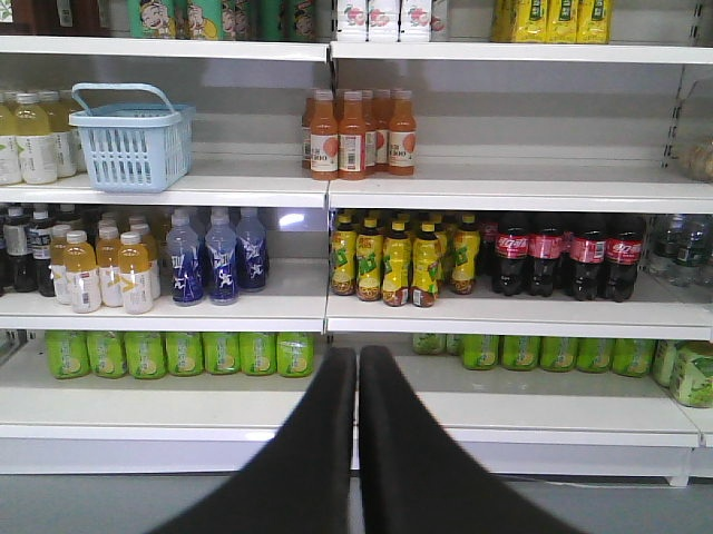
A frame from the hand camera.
Query: How far from the camera would you say the basket located at [128, 161] is?
(a) 24 cm
(b) 48 cm
(c) 98 cm
Result: c
Query: How far from the camera would you say the spot at pixel [352, 189] is?
(a) 77 cm
(b) 120 cm
Result: b
Query: How far from the camera would you say the spot at pixel [246, 223] is?
(a) 73 cm
(b) 45 cm
(c) 119 cm
Result: c
Query: How far from the camera would you say the spot at pixel [386, 362] is?
(a) 4 cm
(b) 11 cm
(c) 6 cm
Result: b
Query: How far from the camera would you say the spot at pixel [79, 322] is?
(a) 237 cm
(b) 111 cm
(c) 52 cm
(d) 505 cm
Result: b
Query: How far from the camera would you say the spot at pixel [378, 316] is?
(a) 488 cm
(b) 249 cm
(c) 127 cm
Result: c
Query: I'd like the distance from the camera to the spot at pixel [613, 353].
(a) 150 cm
(b) 303 cm
(c) 611 cm
Result: a
Query: how far away is the spot at pixel [700, 159] from the camera in this shot
(a) 27 cm
(b) 130 cm
(c) 286 cm
(d) 59 cm
Result: b
